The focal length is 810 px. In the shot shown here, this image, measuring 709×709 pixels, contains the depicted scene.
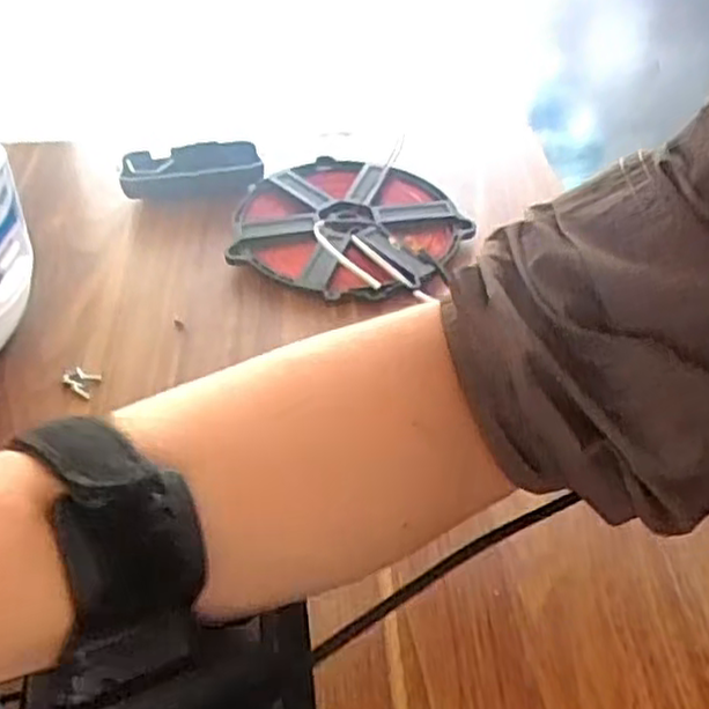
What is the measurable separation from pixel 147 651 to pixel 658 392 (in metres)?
0.17

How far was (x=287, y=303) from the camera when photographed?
0.53 metres

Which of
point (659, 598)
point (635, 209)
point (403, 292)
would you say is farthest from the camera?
point (403, 292)

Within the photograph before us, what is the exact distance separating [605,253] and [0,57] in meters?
0.55

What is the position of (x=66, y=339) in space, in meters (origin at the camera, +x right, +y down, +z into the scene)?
(-0.184, -0.010, 0.521)

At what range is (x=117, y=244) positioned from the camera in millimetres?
611

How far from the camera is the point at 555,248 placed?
26.3 centimetres

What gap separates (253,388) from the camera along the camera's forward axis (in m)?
0.26

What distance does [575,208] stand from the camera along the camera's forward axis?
0.28 meters

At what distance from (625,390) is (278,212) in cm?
39.3

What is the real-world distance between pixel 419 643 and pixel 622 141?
4.224ft

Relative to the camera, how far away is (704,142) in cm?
24.4

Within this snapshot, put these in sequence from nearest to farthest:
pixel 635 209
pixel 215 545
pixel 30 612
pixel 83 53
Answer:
1. pixel 30 612
2. pixel 215 545
3. pixel 635 209
4. pixel 83 53

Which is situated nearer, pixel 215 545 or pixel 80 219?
pixel 215 545

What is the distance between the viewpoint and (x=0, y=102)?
69.5 centimetres

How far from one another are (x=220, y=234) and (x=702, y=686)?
44.0 cm

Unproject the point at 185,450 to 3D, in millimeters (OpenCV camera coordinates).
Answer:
(-48, 27, 230)

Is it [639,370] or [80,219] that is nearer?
[639,370]

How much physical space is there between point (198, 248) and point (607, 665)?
40.4cm

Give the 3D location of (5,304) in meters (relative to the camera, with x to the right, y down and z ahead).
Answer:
(-0.198, -0.028, 0.462)

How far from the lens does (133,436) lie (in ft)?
0.75

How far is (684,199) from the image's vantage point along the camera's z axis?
0.25 m

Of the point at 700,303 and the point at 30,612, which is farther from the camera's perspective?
the point at 700,303
